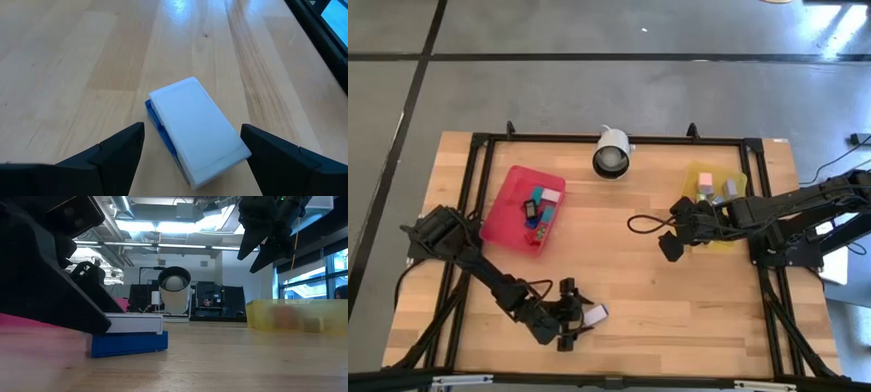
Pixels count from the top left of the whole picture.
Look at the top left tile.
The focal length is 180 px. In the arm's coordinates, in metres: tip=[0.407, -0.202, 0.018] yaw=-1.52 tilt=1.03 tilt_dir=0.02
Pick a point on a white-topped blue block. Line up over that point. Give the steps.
White-topped blue block: at (196, 128)
Going straight down, the gripper lands at: (192, 130)
Offset right in the picture ~ 0.001 m
Offset up in the picture ~ -0.004 m
Picture right, in the arm's axes = (cos(yaw), sin(yaw)) = (cos(-1.52), sin(-1.52)) = (0.051, -0.999)
Picture up, in the arm's axes = (-sin(yaw), cos(yaw)) = (0.999, 0.051)
Move = offset right * picture right + offset up * picture up = 0.001 * (0.051, -0.999) + (-0.004) * (0.999, 0.051) = (-0.004, -0.001) m
New position = tip + move = (0.407, -0.202) + (-0.004, -0.001) = (0.403, -0.203) m
Length of the move = sqrt((-0.004)**2 + (-0.001)**2) = 0.004 m
Lined up before the move (within 0.02 m)? 0.004 < 0.02, so yes
